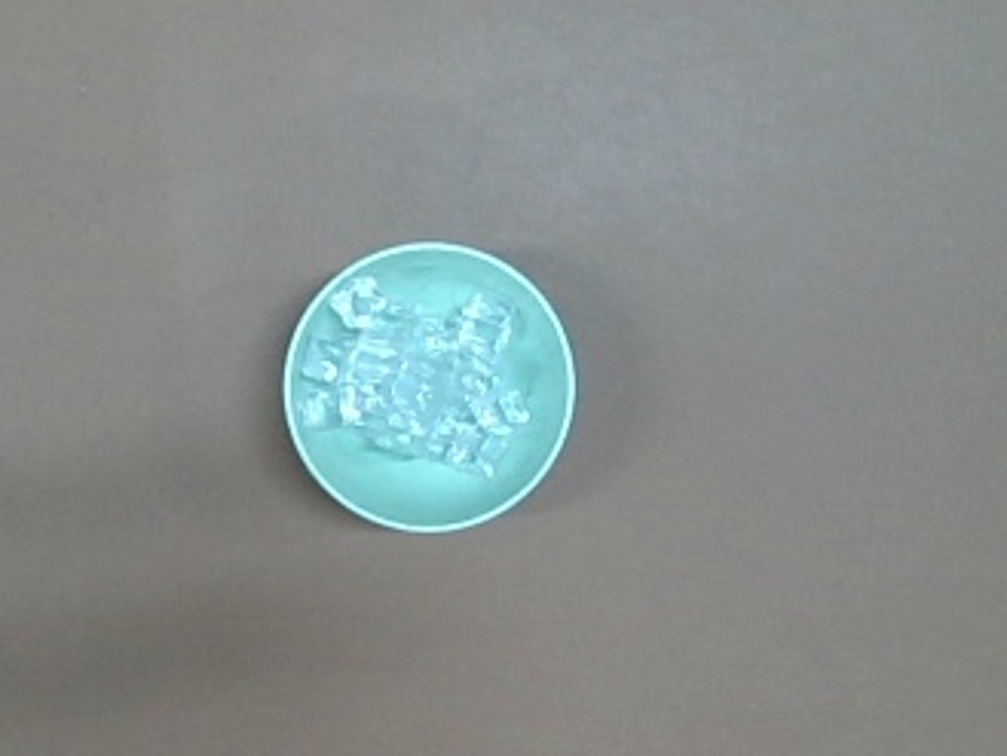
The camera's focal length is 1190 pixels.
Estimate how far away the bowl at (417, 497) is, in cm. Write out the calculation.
Physical size ~ 13.7 cm
Edges: (430, 243), (430, 531)
Apparent size = 531 - 243 = 288 px
Depth = focal length * physical size / apparent size = 1190 * 13.7 / 288 = 56.6 cm
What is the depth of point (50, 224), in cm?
59.1
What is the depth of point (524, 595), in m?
0.615
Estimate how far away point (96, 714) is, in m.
0.623
